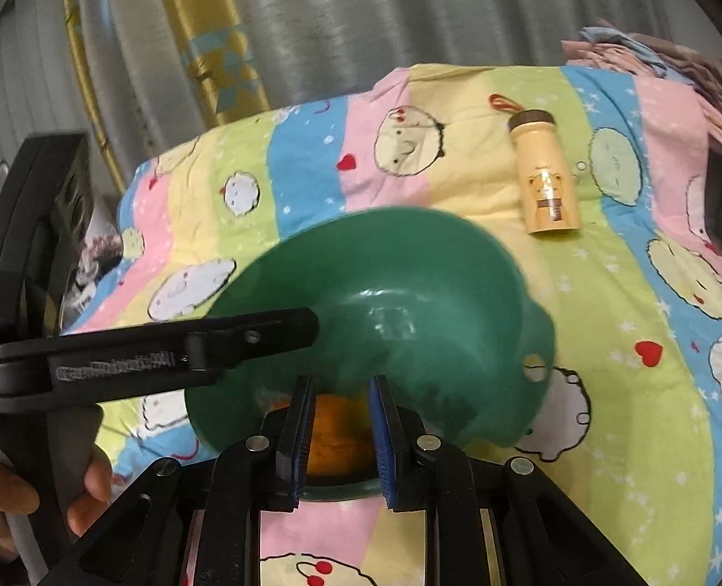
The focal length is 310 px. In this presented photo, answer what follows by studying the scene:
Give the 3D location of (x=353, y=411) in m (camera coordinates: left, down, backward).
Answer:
(0.003, 0.060, -0.148)

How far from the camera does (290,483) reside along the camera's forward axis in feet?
0.21

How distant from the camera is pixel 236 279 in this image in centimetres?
22.7

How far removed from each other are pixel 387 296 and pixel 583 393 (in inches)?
6.88

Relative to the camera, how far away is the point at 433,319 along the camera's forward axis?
0.771ft

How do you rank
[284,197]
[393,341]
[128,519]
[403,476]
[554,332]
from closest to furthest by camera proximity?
1. [128,519]
2. [403,476]
3. [554,332]
4. [393,341]
5. [284,197]

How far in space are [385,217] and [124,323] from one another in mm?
439

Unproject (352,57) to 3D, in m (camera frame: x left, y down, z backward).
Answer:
(0.012, -0.623, -0.647)

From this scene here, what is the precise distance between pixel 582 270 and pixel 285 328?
27.9 centimetres

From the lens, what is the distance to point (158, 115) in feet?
2.46

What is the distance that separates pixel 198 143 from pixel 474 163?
491 millimetres

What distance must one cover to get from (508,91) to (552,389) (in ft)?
1.19

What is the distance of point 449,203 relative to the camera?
0.39 meters

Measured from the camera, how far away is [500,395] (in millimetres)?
104

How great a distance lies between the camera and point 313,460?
0.420ft

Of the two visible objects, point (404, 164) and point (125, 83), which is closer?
point (404, 164)

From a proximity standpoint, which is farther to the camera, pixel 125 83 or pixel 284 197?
pixel 125 83

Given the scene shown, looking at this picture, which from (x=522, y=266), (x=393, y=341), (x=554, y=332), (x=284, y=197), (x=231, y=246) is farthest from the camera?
(x=231, y=246)

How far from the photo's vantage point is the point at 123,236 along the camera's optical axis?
55.3 cm

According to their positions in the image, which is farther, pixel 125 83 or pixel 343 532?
pixel 125 83

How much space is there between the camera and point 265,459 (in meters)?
0.07

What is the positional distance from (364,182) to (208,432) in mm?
344

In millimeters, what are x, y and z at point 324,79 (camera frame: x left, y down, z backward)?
(88, -576, -688)
